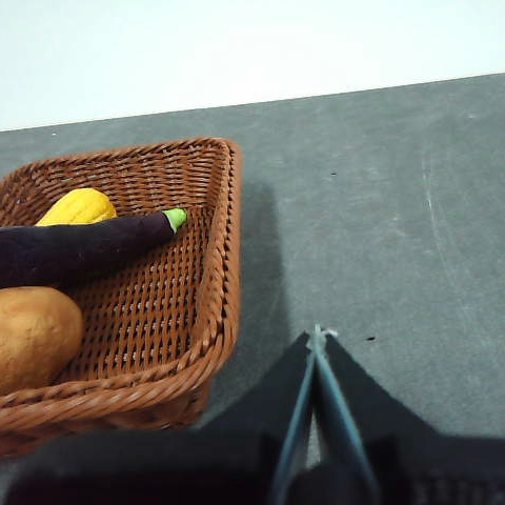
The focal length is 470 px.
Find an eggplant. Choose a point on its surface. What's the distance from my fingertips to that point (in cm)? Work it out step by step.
Where the fingertips would meet: at (320, 342), depth: about 13.4 cm
Eggplant: at (72, 249), depth: about 29.4 cm
Forward = object depth - fingertip depth = 29.4 - 13.4 = 16.0 cm
Right of the fingertips: about -15.3 cm
Down from the fingertips: about -2.7 cm
Distance = sqrt(forward^2 + right^2 + down^2) = sqrt(16.0^2 + (-15.3)^2 + (-2.7)^2) = 22.3 cm
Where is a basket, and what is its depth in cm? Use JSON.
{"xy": [213, 264], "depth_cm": 26.6}
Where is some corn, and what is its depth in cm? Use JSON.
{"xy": [76, 206], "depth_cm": 34.9}
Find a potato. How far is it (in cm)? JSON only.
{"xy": [18, 337], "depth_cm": 23.0}
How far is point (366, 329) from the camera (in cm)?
29.8
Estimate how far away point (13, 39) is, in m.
0.616
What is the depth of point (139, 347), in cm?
28.8
